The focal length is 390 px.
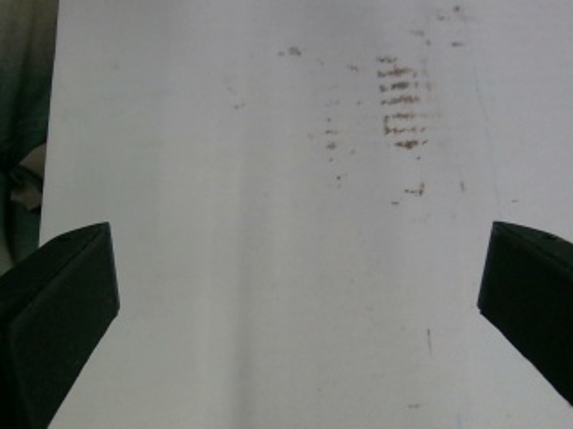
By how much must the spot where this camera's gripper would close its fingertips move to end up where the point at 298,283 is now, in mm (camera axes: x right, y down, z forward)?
(5, 37, 132)

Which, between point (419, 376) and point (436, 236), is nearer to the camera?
point (419, 376)

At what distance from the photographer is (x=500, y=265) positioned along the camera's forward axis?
0.306 feet

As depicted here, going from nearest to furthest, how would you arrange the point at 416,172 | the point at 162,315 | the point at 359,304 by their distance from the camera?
the point at 162,315
the point at 359,304
the point at 416,172

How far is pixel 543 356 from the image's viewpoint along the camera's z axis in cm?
8.2

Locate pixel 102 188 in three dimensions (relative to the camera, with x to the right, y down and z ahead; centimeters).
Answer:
(-11.5, -1.6, 23.7)

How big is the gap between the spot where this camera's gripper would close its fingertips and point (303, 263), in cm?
13.7

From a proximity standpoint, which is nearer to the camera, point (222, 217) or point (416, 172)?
point (222, 217)

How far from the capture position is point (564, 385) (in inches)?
3.04

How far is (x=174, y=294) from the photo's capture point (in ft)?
0.76

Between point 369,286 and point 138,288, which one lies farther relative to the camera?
point 369,286

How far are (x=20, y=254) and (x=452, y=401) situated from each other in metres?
0.35

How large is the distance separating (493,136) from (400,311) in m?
0.15

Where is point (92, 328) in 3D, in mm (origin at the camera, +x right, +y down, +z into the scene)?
(-42, 24, 81)

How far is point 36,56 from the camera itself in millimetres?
384

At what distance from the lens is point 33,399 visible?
61 mm

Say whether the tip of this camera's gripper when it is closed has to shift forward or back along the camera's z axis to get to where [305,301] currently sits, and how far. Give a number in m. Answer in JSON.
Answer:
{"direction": "forward", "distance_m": 0.130}

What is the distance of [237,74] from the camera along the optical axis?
0.27 meters

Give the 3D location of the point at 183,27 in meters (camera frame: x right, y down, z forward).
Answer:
(-0.072, -0.131, 0.267)

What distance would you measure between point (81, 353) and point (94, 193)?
0.595 feet

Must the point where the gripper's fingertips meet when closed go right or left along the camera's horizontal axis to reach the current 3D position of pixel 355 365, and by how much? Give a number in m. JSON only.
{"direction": "right", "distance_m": 0.040}

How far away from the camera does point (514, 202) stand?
0.922 ft

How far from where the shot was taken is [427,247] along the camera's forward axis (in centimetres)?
26.3

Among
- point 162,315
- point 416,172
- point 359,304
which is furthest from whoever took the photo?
point 416,172

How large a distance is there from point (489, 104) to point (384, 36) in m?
0.09

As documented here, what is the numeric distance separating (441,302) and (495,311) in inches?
6.76

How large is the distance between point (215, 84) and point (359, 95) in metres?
0.10
